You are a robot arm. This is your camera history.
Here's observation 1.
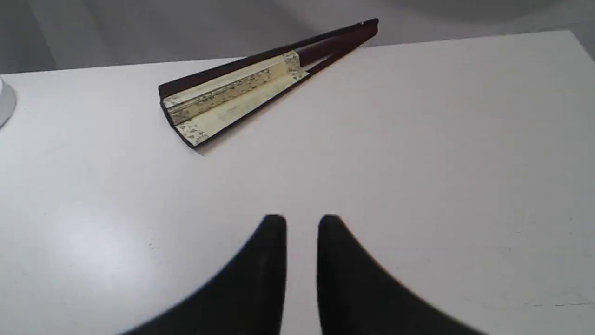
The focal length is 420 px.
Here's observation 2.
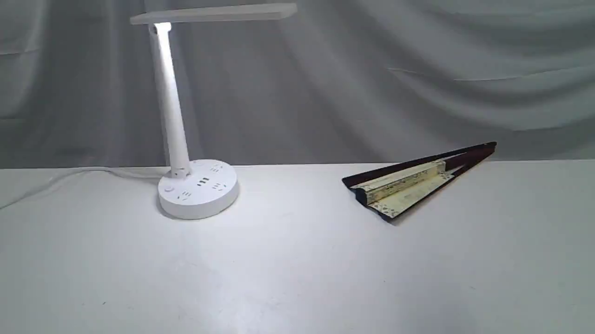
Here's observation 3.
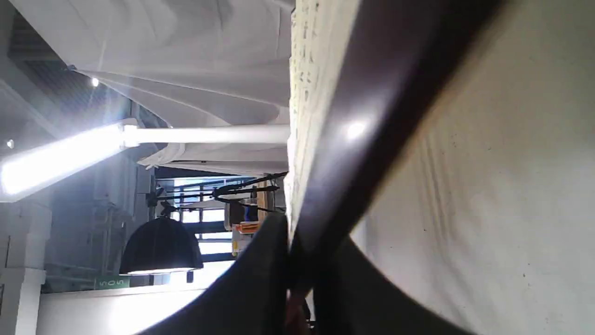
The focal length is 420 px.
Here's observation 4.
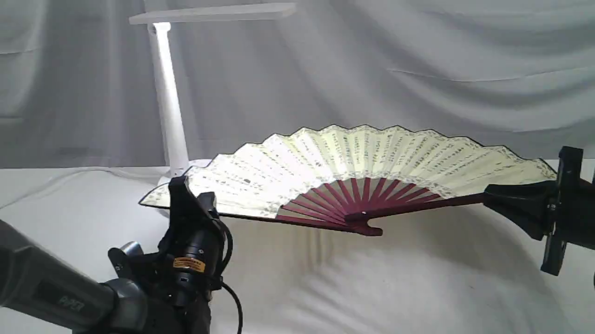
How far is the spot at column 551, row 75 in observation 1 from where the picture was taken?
0.554 m
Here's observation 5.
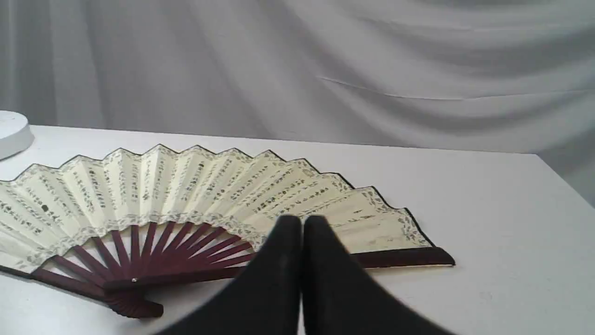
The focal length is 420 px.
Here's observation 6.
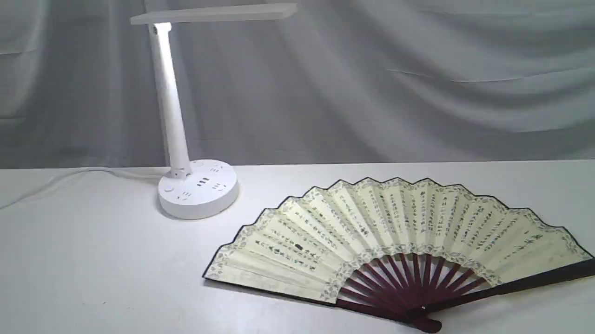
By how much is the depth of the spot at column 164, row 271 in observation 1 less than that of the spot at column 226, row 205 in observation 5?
0.095 m
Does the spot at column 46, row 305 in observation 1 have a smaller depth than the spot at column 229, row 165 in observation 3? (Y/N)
Y
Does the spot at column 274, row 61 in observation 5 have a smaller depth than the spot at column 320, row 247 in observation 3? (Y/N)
N
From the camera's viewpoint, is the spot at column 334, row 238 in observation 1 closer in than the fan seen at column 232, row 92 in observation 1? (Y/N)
Y
